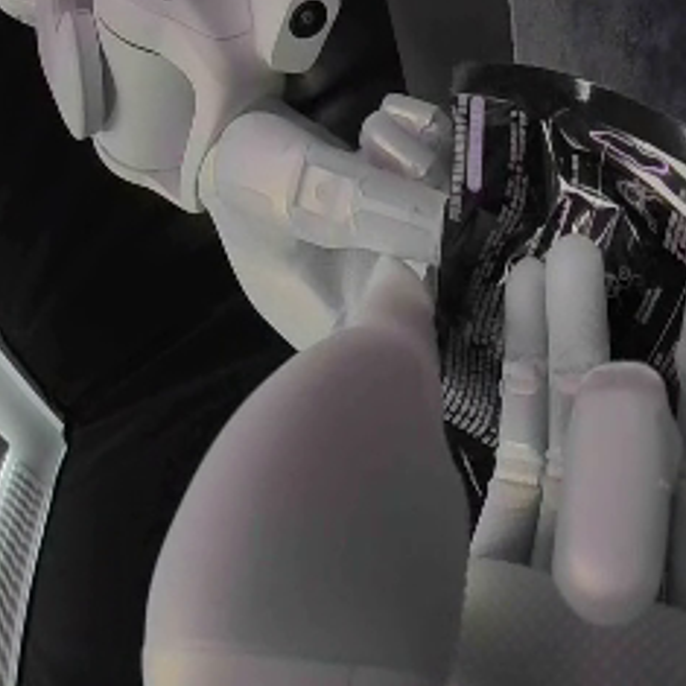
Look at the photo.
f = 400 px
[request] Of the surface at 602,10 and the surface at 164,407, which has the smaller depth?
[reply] The surface at 602,10.
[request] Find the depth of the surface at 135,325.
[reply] 1.22 m.
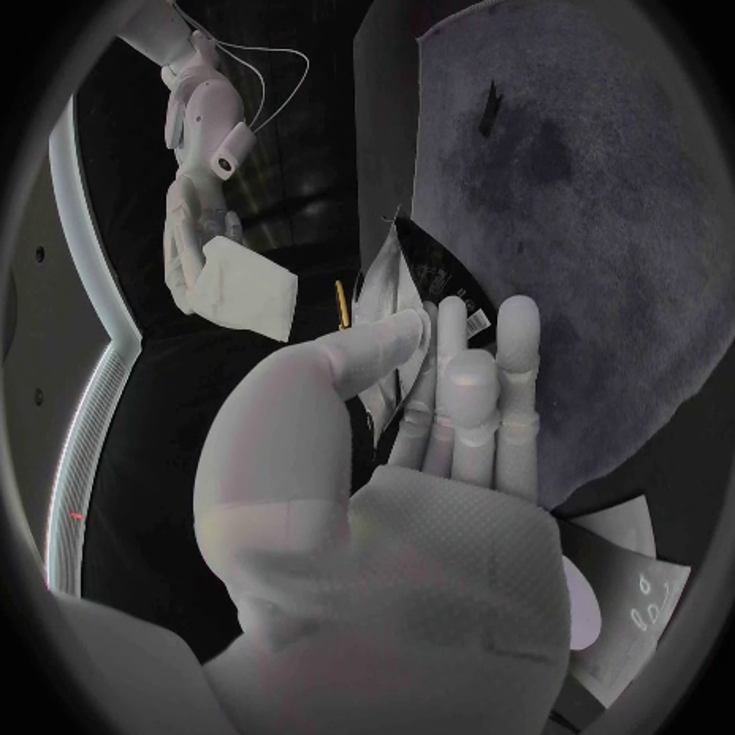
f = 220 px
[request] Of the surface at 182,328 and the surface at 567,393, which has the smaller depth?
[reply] The surface at 567,393.
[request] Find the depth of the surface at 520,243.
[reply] 0.12 m.
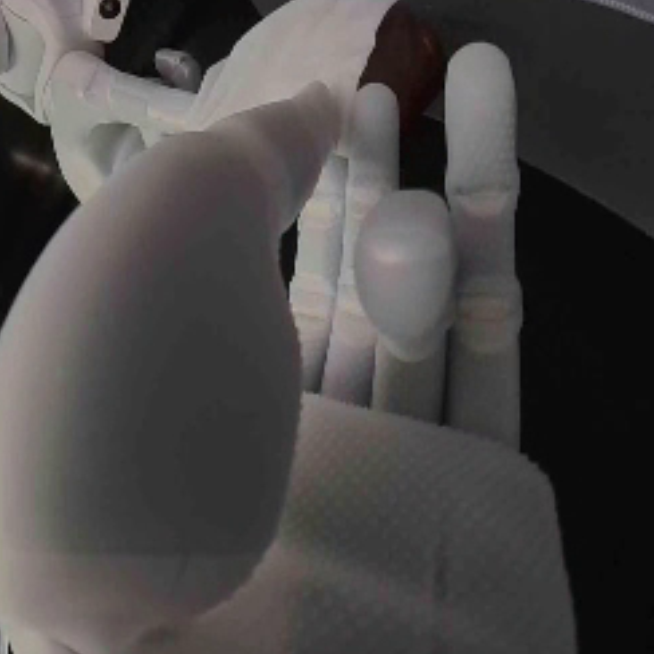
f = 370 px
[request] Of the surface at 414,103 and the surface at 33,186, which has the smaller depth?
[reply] The surface at 414,103.
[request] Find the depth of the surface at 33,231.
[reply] 0.91 m.
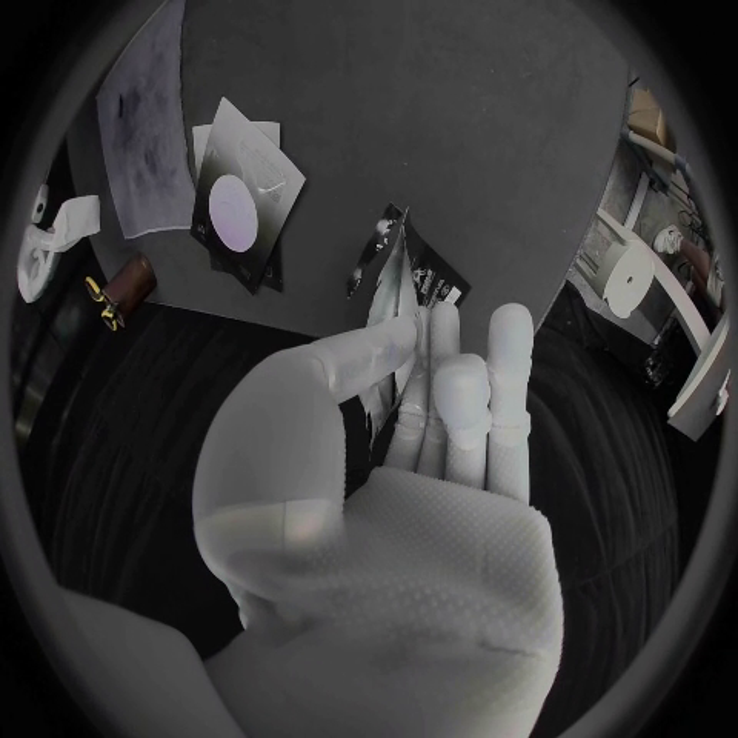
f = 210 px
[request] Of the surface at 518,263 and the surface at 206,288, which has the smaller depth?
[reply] The surface at 518,263.
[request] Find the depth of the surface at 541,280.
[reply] 0.19 m.
